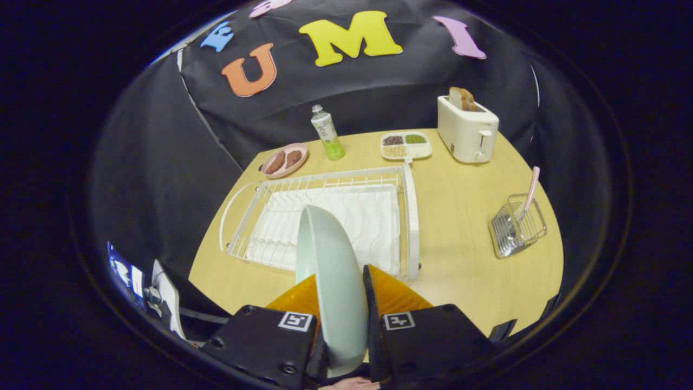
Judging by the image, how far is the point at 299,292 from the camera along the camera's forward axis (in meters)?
0.098

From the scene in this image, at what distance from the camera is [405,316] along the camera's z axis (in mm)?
64

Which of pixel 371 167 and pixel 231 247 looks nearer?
pixel 231 247

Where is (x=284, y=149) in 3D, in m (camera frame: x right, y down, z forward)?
(-0.294, -0.256, 0.697)

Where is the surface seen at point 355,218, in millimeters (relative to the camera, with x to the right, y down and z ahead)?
(8, 46, 376)

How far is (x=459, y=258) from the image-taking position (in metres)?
0.261

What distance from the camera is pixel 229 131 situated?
2.255 feet

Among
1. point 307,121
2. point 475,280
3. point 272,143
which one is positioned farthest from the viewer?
point 272,143

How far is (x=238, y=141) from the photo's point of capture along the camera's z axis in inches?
29.55

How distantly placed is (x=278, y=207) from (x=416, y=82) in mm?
732

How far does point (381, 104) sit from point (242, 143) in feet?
2.452

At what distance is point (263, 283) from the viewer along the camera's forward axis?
0.321 metres

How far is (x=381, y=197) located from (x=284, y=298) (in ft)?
1.112

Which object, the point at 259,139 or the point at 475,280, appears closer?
the point at 475,280

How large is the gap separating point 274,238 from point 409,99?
0.746 metres

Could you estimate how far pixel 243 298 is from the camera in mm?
292

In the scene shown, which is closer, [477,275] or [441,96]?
[477,275]

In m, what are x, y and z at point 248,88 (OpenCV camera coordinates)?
(-0.481, -0.595, 0.529)

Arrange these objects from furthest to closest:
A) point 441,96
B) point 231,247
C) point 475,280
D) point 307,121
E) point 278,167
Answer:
point 307,121
point 278,167
point 441,96
point 231,247
point 475,280

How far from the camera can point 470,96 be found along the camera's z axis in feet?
1.016

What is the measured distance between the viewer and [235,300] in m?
0.286

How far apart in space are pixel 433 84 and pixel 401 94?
0.500 feet

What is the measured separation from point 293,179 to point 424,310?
43.1cm
